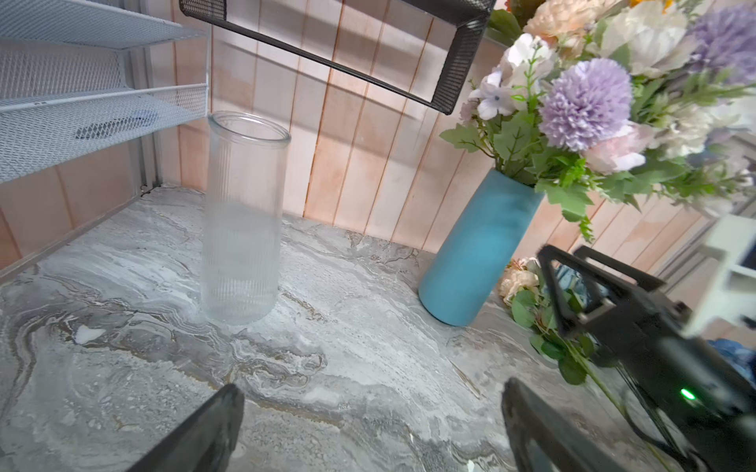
A gripper closing on the blue vase at column 473, row 256 needs an opening of about 85 mm.
Based on the photo, the length of the blue vase at column 473, row 256 is estimated at 208 mm.
Measured in 3D, the distance from the blue vase at column 473, row 256 to the green leaf at column 573, row 372 is 246 mm.
By my estimate, the blue vase at column 473, row 256 is 357 mm from the camera.
